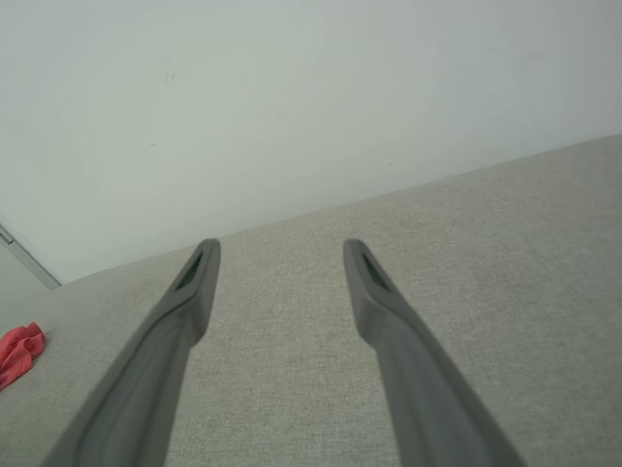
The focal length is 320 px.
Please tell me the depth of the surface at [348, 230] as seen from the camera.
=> around 38.8 cm
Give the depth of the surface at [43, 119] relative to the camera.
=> around 57.6 cm
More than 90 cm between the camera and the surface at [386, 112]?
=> no
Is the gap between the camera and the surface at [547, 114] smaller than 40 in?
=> yes
